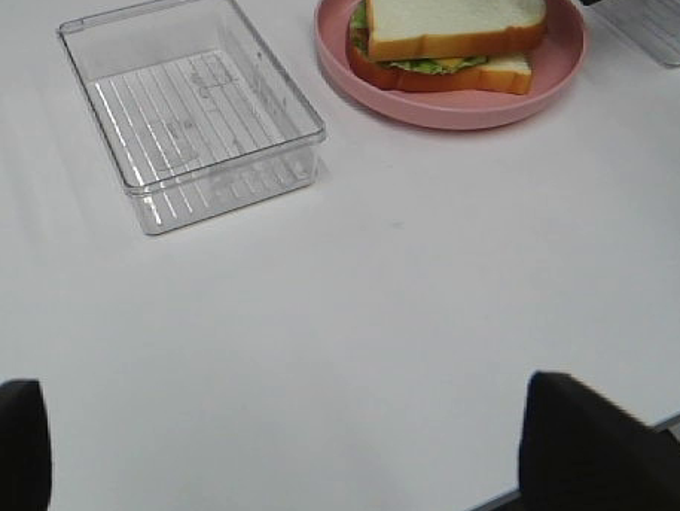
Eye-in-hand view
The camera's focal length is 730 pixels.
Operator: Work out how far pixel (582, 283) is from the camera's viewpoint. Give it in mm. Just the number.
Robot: 459
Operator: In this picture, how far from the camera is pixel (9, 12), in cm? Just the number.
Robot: 61.0
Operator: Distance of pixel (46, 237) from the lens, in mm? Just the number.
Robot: 458
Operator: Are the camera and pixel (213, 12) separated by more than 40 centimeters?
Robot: yes
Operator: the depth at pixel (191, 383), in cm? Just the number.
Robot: 39.9
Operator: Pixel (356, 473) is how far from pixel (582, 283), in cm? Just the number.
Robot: 18.6
